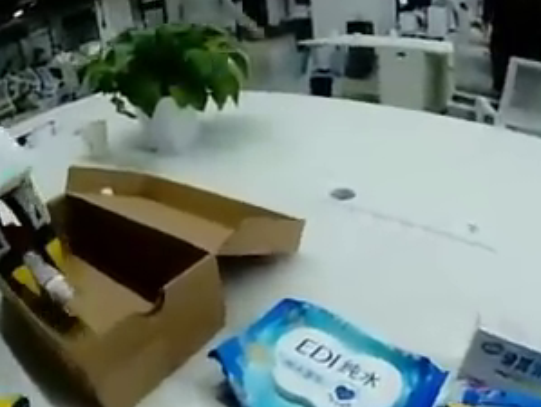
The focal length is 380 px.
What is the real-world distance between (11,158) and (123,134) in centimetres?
75.7

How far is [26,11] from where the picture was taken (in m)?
4.498

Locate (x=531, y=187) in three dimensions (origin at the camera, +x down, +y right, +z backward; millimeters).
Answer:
(-38, 488, -595)

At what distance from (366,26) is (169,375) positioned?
564.2cm

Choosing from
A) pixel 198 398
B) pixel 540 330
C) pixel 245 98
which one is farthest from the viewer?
pixel 245 98

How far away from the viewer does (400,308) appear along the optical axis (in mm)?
376

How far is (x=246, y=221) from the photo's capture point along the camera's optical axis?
1.118 ft

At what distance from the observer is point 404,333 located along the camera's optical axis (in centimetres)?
34.5

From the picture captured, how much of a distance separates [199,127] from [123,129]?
0.888 ft

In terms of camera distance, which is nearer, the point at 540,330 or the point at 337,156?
the point at 540,330

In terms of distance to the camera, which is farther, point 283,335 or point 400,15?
point 400,15

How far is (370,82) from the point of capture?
464.3cm

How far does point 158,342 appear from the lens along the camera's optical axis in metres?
0.292

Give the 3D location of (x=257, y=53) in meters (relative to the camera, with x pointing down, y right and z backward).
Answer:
(-2.165, -0.146, -5.225)

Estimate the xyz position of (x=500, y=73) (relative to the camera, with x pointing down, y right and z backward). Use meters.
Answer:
(-0.932, 1.639, -2.250)

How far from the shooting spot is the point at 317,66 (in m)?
4.700

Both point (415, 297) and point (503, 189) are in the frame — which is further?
point (503, 189)

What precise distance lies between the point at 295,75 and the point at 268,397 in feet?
16.768

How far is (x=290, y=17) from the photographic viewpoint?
551.1 cm

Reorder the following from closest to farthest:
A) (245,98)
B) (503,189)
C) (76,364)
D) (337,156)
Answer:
(76,364)
(503,189)
(337,156)
(245,98)

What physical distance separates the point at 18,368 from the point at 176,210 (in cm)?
32.0

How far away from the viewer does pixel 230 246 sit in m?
0.340

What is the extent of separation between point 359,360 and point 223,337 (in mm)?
140
